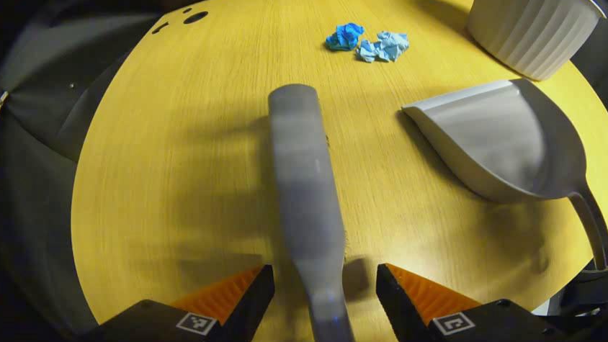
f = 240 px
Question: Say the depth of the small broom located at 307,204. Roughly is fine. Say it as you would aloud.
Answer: Twelve centimetres.

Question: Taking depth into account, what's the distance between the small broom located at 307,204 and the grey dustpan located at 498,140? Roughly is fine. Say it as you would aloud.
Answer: Twenty-one centimetres.

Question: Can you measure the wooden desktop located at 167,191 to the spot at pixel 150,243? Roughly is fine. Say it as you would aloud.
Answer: Six centimetres.

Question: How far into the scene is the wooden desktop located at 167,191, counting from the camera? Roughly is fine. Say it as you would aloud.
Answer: Nineteen centimetres.

